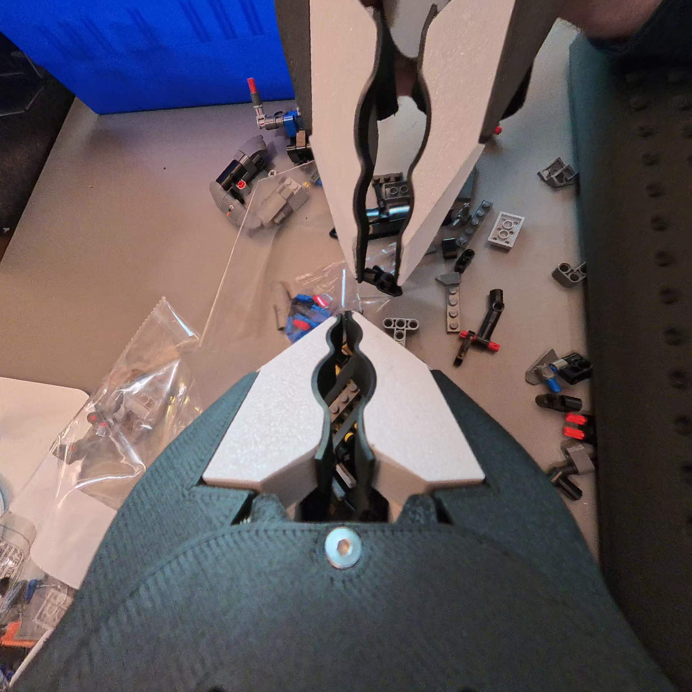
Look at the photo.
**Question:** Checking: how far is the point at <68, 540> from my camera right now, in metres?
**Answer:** 0.158

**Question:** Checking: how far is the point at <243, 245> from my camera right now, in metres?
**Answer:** 0.239

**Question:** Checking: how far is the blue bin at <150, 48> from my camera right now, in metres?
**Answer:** 0.243

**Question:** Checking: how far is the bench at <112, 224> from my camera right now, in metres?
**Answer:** 0.273

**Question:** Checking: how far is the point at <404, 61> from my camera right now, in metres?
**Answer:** 0.131

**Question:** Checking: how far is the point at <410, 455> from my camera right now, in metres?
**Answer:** 0.068

